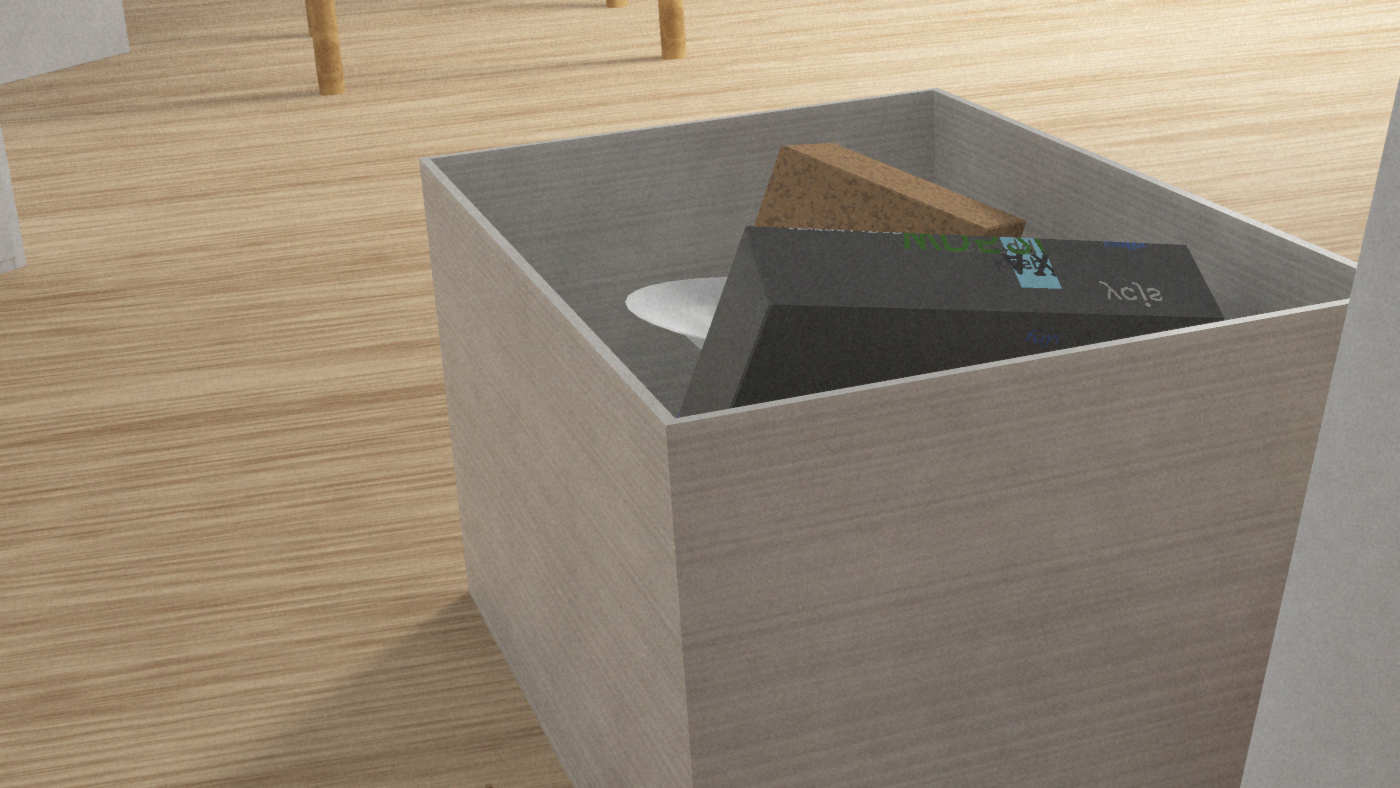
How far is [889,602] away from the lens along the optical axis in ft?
2.097

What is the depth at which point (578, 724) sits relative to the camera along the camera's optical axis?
31.43 inches

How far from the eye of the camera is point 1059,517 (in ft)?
2.130

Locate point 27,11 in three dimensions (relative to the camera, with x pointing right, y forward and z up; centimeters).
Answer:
(-45.7, 138.7, 26.0)

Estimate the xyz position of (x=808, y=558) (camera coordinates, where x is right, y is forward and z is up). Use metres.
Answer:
(0.033, 0.625, -0.050)

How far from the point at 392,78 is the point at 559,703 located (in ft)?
5.084

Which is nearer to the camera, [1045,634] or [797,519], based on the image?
[797,519]

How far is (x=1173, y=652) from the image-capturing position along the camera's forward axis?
0.681 m

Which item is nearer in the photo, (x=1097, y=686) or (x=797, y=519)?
(x=797, y=519)

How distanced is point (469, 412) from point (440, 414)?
33.6 cm

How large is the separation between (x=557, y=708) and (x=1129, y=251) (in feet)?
0.970

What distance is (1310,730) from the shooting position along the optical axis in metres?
0.371

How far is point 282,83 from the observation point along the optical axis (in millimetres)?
2290

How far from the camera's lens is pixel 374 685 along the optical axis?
92.5cm

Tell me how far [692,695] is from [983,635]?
9.8 cm

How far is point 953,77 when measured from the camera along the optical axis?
2087mm

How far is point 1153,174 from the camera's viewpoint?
167.7 centimetres

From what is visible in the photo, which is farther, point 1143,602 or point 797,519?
point 1143,602

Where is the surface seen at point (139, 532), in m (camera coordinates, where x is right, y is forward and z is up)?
(-0.305, 1.109, -0.075)

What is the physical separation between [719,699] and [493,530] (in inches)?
11.81

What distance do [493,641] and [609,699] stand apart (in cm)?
23.3
